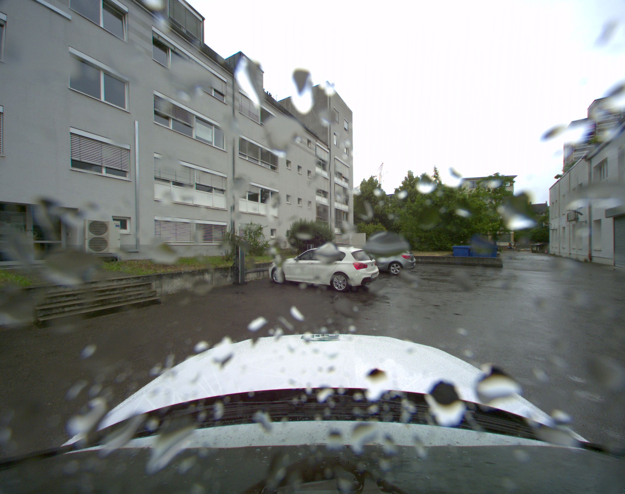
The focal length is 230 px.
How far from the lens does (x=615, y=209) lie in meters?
14.3

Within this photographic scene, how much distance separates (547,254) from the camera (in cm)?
3085

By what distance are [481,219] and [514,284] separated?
1757 centimetres

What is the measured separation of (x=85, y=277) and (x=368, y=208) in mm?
38833

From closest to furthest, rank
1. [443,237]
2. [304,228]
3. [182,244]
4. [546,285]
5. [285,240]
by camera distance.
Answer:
[546,285] < [182,244] < [304,228] < [285,240] < [443,237]

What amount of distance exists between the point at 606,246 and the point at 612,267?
2.79m

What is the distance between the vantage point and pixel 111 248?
9605 mm

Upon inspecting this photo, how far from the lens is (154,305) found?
19.1ft

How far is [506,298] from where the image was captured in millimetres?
6390

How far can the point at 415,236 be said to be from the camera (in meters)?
23.5

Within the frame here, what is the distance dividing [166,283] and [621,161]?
25.6 m

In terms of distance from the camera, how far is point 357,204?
4149 cm

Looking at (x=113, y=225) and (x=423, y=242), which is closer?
(x=113, y=225)

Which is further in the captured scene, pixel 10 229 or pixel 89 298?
pixel 10 229

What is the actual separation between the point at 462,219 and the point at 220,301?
23865 mm

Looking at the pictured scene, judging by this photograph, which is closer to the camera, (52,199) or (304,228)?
(52,199)

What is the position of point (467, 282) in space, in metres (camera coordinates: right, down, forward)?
(6.15, 1.48, 9.53)

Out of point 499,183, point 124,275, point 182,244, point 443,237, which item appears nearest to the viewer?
point 124,275

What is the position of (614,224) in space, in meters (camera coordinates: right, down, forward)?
(19.53, -1.35, 15.37)

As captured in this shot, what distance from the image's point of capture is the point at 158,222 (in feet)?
38.5

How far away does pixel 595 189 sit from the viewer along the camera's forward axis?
18498mm

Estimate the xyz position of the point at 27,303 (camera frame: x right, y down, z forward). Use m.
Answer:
(-5.73, 1.12, 4.62)

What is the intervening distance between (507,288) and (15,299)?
12788 mm
